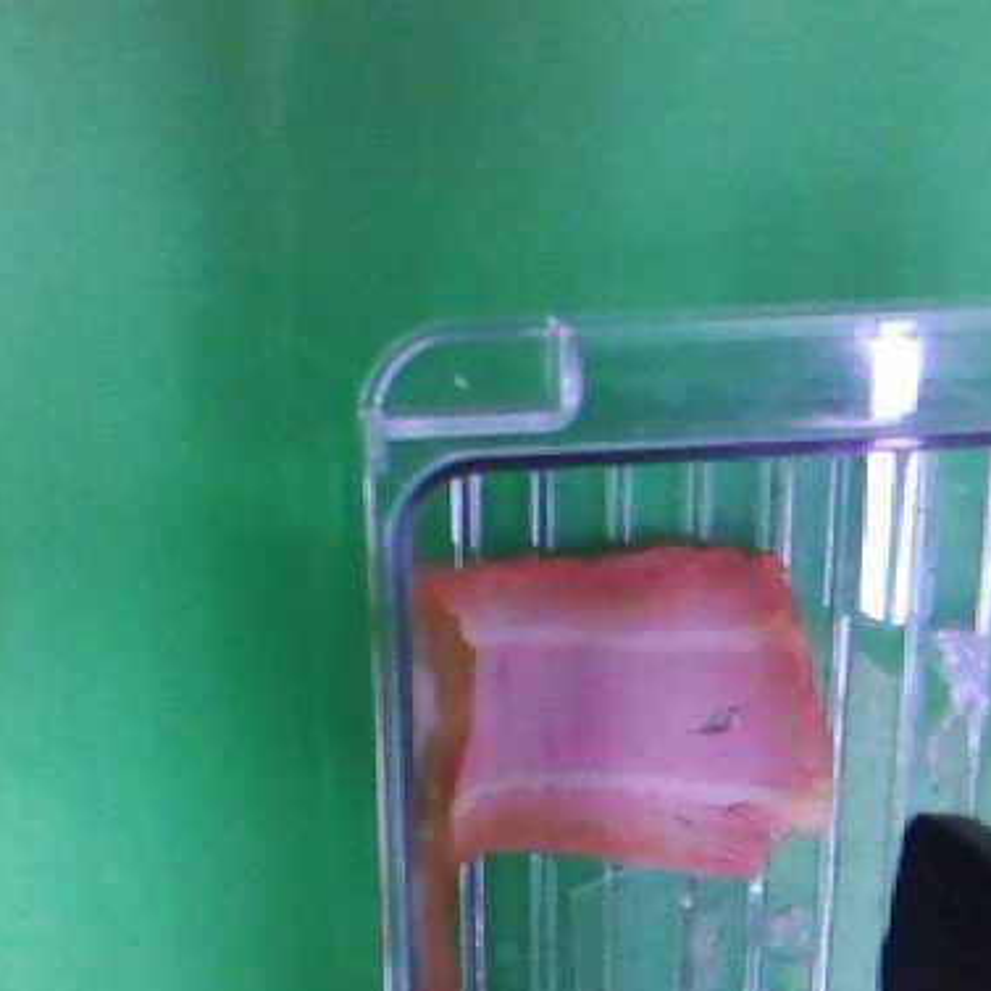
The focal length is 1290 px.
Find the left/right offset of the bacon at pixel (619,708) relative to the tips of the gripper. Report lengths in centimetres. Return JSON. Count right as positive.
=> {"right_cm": 3.8}
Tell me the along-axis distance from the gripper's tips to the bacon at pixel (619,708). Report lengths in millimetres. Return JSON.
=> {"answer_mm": 66}
